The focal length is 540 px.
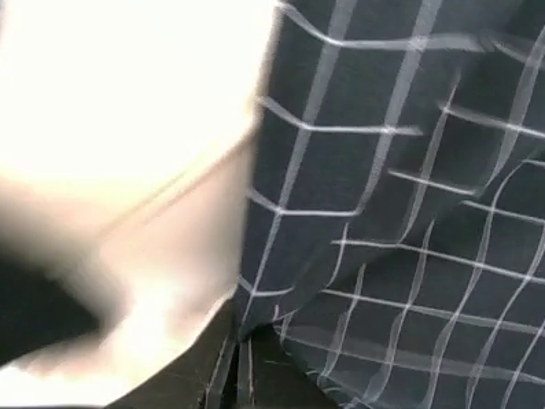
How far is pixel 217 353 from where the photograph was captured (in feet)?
0.33

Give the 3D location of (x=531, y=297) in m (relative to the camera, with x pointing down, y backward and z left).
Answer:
(0.032, -0.185, -0.090)

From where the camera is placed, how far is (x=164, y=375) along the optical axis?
9.0 cm

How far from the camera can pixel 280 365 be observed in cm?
9.5

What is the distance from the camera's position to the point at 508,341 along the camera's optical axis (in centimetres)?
18.9

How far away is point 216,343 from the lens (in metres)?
0.11

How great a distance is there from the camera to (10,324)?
0.13m

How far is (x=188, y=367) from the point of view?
0.308ft

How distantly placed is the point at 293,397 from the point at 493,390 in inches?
5.58

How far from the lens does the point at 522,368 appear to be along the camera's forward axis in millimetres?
191

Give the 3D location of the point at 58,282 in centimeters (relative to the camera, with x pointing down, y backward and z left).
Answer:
(2.0, -13.9, 5.6)

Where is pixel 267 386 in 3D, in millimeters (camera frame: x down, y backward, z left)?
(29, -85, 1)

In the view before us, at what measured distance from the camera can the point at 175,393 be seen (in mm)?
82
